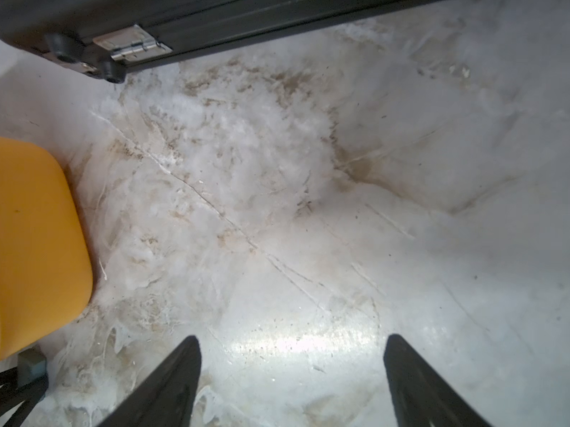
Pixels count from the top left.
How far would my fingertips travel in a straight line to get to the box at pixel (23,221)?
A: 4.6 centimetres B: 9.5 centimetres C: 19.8 centimetres
Answer:
C
